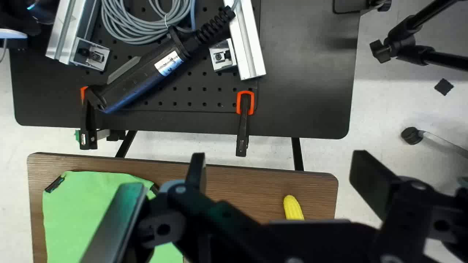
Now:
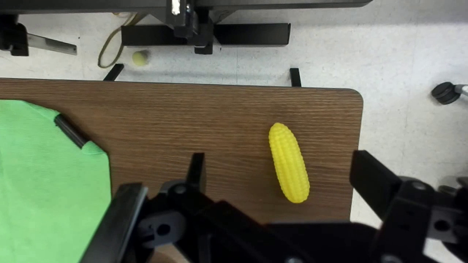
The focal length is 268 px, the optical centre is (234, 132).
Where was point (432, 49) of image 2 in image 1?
[401, 100]
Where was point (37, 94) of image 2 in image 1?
[139, 171]
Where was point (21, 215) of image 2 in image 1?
hidden
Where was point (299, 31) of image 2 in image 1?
hidden
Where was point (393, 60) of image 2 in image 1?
[371, 107]
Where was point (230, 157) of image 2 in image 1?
[258, 212]
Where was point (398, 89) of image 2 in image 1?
[375, 131]
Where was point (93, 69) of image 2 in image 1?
hidden
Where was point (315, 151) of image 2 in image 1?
[310, 209]
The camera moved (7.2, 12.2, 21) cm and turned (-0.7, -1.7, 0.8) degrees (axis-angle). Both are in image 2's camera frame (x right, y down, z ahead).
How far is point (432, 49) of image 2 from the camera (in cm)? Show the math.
Match in image 1: (401, 100)
Lens distortion: small
With the camera's turn undone = (401, 100) rotated by (0.7, 1.7, -0.8) degrees = (412, 94)
Disparity in y = 94 - 49 = 45 px
Pixels from centre = 94 - 132 = -38 px
Depth = (focal length · move down - pixels from centre · move ahead) / disparity = (268 · 12.2 - (-38) · 21) / 45 = (3269.6 - (-798)) / 45 = 4067.6 / 45 = 90.4 cm
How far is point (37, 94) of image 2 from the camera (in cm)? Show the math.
Match in image 1: (139, 171)
Lens distortion: small
With the camera's turn undone = (139, 171) rotated by (0.7, 1.7, -0.8) degrees = (149, 169)
Disparity in x = 149 - 37 = 112 px
Pixels from centre = 149 - 234 = -85 px
Depth = (focal length · move right - pixels from centre · move ahead) / disparity = (268 · 7.2 - (-85) · 21) / 112 = (1929.6 - (-1785)) / 112 = 3714.6 / 112 = 33.2 cm
